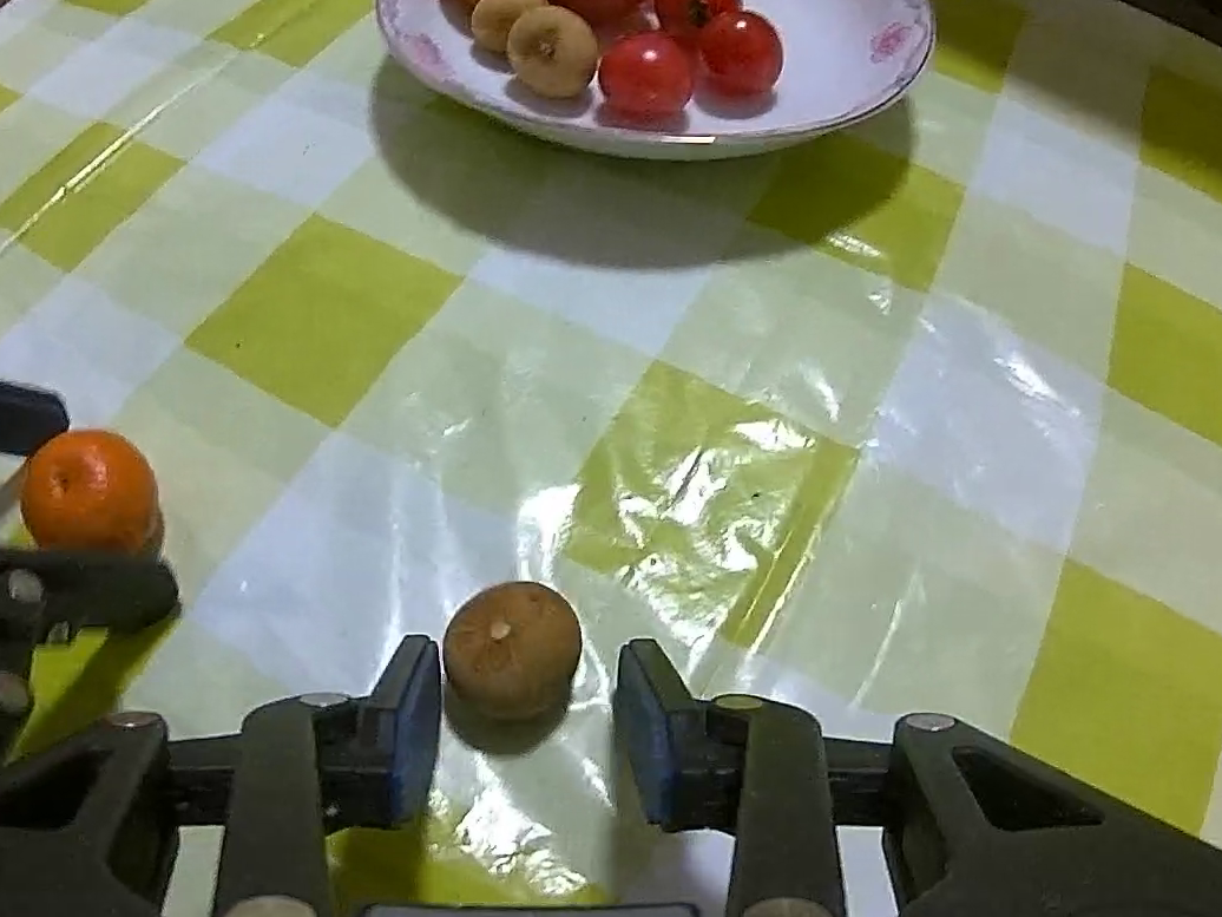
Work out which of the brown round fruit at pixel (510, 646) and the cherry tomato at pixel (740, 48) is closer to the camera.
Pretty sure it's the brown round fruit.
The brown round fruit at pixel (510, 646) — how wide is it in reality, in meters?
About 0.022 m across.
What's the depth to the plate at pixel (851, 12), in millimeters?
The depth is 262 mm.
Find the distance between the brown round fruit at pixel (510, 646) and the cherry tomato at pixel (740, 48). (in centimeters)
roughly 19.4 cm
